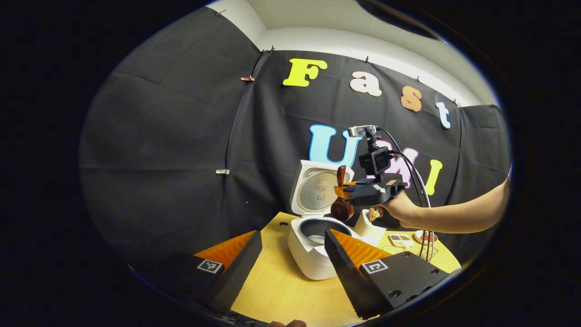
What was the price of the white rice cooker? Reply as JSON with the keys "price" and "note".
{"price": null, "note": "The price can't be told from the photo."}
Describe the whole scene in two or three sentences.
A fisheye view shows a light wooden table with a white rice cooker on it, in front of a black cloth backdrop decorated with large colourful letters. Two gripper jaws with orange inner faces and small square markers reach in from the bottom. On the right, a person's arm extends towards a second gripper device with cables attached.
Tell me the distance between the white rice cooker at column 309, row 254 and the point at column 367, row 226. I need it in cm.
~35.4 cm
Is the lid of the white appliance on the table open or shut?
Open
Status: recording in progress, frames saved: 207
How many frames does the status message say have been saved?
The status message says 207 frames have been saved.
